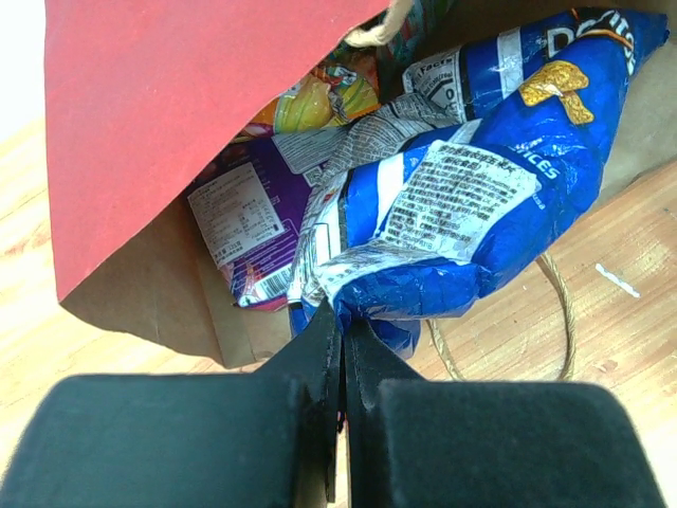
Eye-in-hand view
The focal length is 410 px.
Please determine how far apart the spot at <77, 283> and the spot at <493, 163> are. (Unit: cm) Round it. 14
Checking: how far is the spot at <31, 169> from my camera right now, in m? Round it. 0.38
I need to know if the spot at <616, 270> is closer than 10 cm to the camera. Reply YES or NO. NO
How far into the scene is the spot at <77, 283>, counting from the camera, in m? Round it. 0.13
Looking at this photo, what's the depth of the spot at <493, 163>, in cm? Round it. 15
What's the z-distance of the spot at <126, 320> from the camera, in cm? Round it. 16
